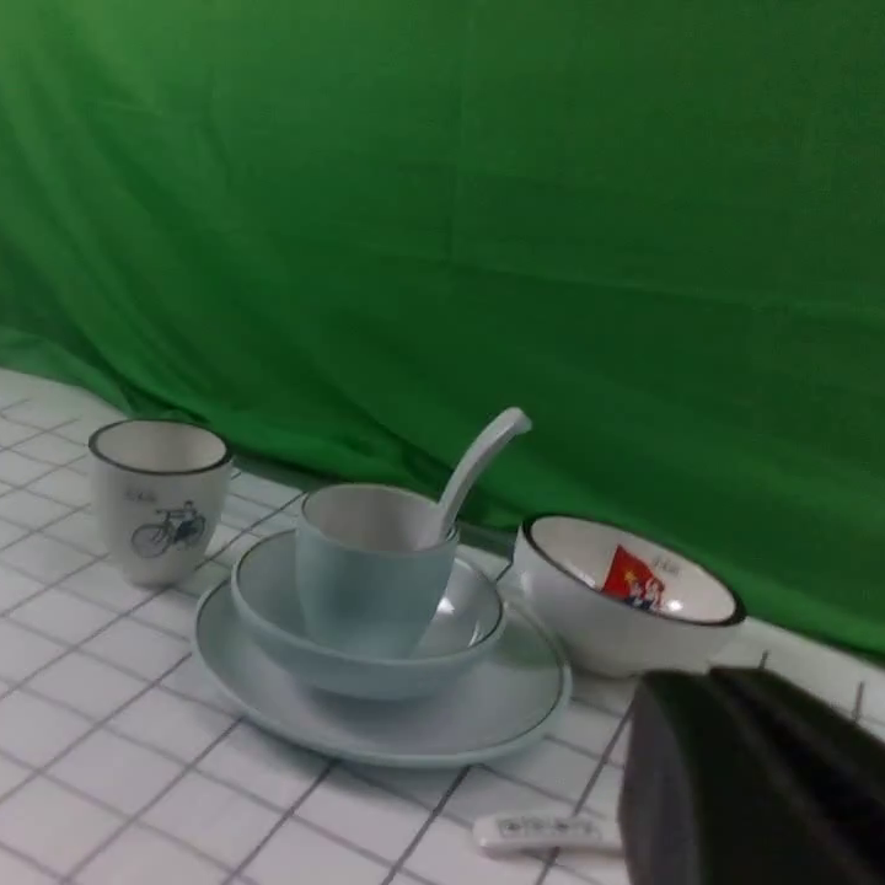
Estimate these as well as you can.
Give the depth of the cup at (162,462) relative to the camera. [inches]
~24.2 inches
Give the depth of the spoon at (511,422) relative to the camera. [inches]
~19.3 inches
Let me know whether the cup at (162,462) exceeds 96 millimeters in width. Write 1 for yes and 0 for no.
0
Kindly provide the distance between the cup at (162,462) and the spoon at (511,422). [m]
~0.211 meters
